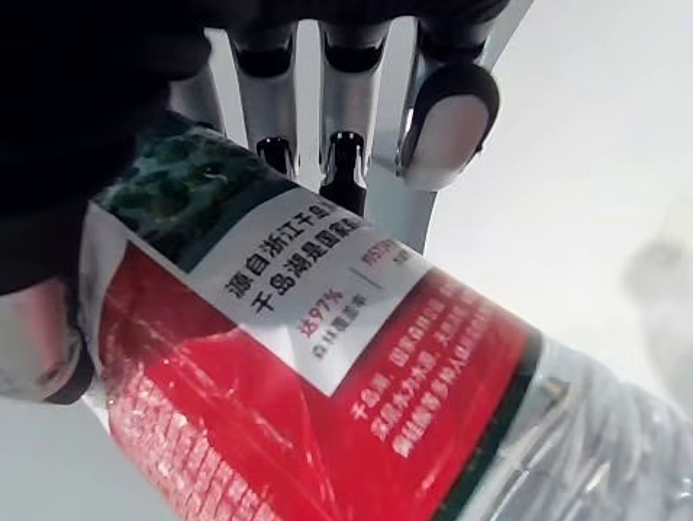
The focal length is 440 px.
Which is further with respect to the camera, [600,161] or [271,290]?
[600,161]

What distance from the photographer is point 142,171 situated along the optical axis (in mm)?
85

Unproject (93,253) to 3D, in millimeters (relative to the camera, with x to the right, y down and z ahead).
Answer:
(-49, -1, 79)

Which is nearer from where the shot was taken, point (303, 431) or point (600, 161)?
point (303, 431)

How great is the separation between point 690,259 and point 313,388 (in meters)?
0.246

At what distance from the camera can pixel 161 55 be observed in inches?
1.92

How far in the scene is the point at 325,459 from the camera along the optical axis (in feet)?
0.206

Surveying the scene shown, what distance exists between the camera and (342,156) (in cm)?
14.2

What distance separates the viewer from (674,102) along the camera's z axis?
0.294 metres

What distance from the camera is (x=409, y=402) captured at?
6.6 cm

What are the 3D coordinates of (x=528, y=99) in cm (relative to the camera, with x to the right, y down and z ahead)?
(20.1, -18.0, 51.1)

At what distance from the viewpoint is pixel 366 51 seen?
0.426 ft

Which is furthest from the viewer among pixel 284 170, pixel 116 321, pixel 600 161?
pixel 600 161

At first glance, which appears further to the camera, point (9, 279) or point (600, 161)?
point (600, 161)

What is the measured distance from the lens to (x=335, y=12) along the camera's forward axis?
0.226ft

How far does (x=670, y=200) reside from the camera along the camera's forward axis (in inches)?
10.50

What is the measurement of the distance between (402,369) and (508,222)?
0.405 metres

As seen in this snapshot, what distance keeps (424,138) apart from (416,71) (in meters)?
0.014

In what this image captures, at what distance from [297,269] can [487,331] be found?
3.3 centimetres

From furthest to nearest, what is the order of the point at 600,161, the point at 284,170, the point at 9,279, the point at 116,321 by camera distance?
1. the point at 600,161
2. the point at 284,170
3. the point at 116,321
4. the point at 9,279

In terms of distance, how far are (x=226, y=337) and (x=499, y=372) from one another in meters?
0.043

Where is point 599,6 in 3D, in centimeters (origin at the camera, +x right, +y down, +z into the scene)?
(23.9, -24.2, 43.8)

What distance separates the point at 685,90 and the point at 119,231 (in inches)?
13.48
